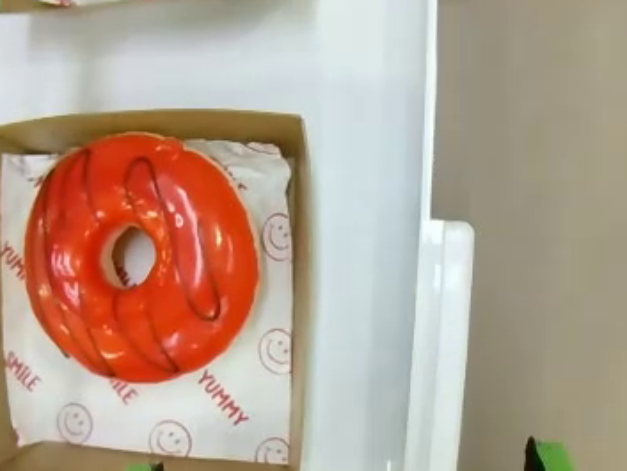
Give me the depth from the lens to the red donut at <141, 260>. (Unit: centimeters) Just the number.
24.0
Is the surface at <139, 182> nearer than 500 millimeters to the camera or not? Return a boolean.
true
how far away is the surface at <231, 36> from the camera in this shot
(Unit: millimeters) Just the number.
253
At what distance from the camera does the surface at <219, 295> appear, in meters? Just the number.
0.217
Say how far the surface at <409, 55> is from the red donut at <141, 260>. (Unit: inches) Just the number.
5.1
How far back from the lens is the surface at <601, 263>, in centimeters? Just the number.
23.6
